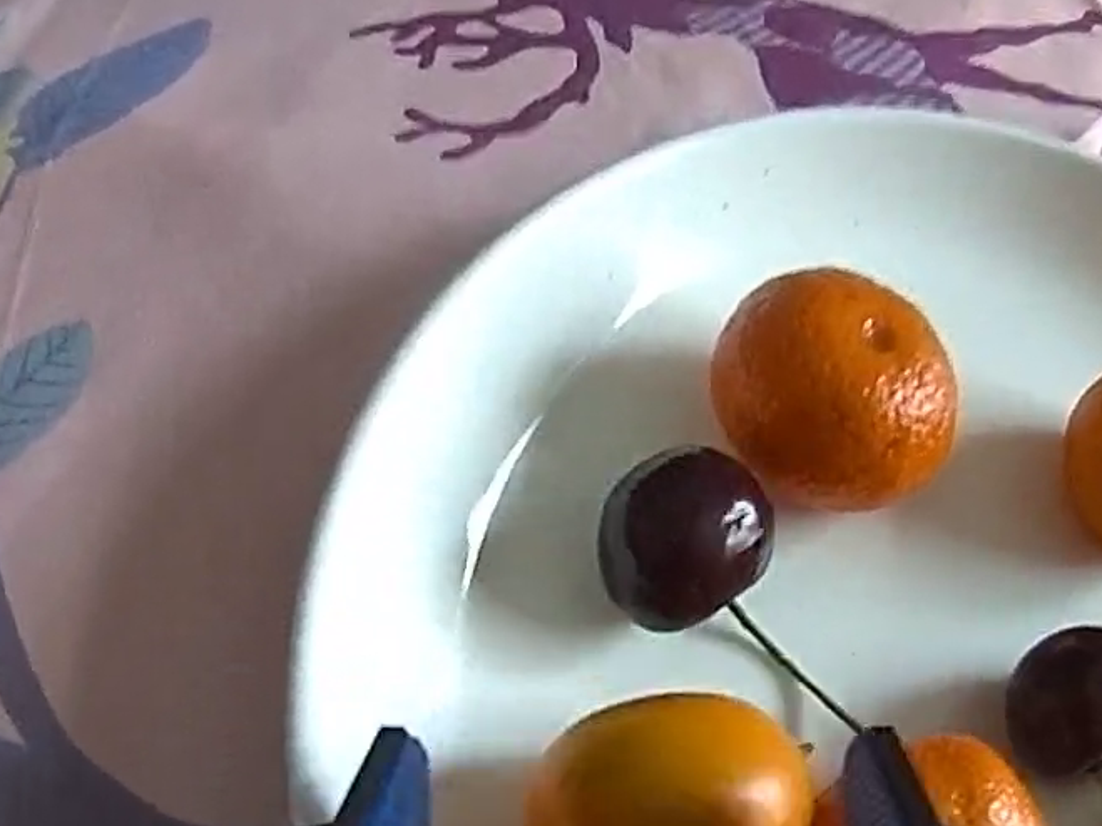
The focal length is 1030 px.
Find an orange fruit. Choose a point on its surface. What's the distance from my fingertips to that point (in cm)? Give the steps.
Where the fingertips would meet: at (629, 753), depth ~ 13.1 cm
Orange fruit: at (830, 380), depth ~ 16.8 cm
Ahead = object depth - fingertip depth = 16.8 - 13.1 = 3.7 cm
Right of the fingertips ~ 3.3 cm
Down from the fingertips ~ -5.2 cm
Distance = sqrt(ahead**2 + right**2 + down**2) = sqrt(3.7**2 + 3.3**2 + (-5.2)**2) = 7.2 cm
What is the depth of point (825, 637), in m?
0.182
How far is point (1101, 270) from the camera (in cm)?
22.2
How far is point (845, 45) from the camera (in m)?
0.275
